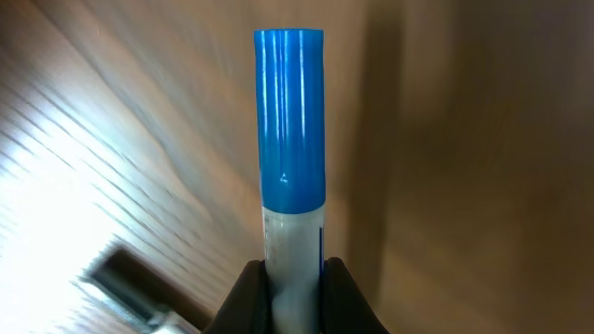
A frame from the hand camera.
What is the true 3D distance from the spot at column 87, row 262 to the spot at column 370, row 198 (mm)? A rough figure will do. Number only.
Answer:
131
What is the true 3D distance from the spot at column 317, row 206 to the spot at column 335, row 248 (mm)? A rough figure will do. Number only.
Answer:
98
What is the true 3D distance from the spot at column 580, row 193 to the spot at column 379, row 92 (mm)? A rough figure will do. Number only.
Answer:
123
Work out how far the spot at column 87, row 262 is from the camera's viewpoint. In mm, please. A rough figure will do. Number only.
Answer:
156
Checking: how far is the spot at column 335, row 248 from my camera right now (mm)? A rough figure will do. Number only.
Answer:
169
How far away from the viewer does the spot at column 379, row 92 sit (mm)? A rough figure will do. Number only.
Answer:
153
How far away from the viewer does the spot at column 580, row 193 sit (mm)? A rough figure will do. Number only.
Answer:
178
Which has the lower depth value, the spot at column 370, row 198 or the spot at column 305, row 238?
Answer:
spot at column 305, row 238
